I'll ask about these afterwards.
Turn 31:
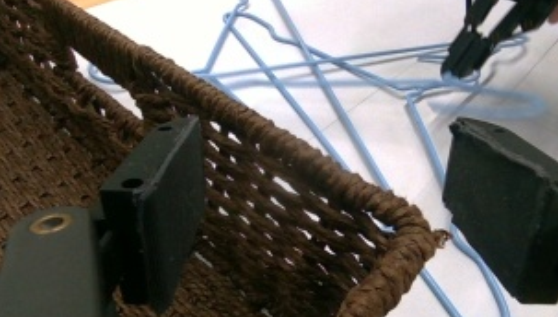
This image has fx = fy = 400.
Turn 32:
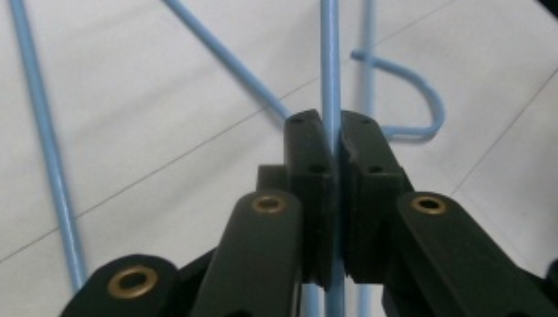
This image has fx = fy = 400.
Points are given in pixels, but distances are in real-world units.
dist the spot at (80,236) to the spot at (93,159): 3.0 cm
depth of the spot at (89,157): 15.0 cm
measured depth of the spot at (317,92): 20.6 cm
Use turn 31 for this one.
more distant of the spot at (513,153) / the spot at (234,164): the spot at (234,164)
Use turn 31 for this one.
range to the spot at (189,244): 10.0 cm
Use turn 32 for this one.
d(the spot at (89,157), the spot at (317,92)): 11.0 cm
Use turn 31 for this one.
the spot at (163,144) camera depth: 9.5 cm
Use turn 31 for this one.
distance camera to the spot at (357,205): 12.5 cm
